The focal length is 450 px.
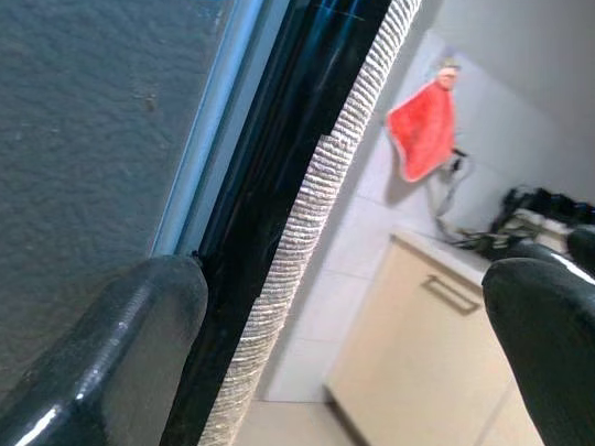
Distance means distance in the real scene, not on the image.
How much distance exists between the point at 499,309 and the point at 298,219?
0.163ft

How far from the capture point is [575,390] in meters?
0.067

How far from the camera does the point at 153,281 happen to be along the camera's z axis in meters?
0.078

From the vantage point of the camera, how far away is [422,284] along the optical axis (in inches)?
45.00

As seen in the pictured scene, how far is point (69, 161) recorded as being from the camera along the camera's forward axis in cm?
9.4

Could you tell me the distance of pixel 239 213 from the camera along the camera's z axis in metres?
0.104

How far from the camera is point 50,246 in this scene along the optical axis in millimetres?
97

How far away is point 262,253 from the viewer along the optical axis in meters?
0.108

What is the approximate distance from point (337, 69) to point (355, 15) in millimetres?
12

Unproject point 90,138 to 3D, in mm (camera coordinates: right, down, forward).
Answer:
(-43, -18, 93)

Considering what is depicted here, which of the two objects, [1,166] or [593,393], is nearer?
[593,393]

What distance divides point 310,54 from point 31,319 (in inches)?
3.29

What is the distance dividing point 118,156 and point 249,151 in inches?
1.11

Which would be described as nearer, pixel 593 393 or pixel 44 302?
pixel 593 393

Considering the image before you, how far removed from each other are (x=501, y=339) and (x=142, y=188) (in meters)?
0.087

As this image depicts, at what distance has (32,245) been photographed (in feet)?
0.314

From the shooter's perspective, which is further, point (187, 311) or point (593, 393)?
point (187, 311)

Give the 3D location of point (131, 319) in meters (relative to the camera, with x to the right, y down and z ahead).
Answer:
(-0.025, 0.015, 0.067)

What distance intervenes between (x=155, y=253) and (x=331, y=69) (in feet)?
0.194

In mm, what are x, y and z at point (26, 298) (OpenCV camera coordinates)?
(-59, 16, 97)

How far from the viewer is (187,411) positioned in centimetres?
11.7
